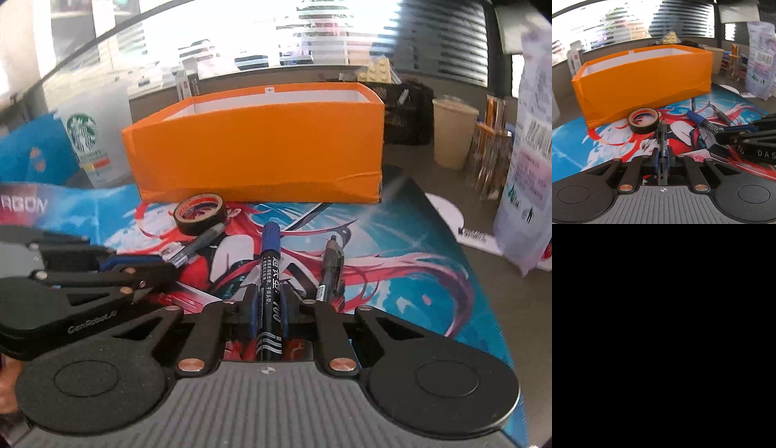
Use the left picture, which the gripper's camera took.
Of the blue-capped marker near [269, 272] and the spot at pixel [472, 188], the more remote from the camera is the spot at pixel [472, 188].
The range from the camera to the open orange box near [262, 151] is 241 millimetres.
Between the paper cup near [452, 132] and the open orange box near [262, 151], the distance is 280 millimetres.
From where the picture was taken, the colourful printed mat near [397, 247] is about 197 millimetres away.
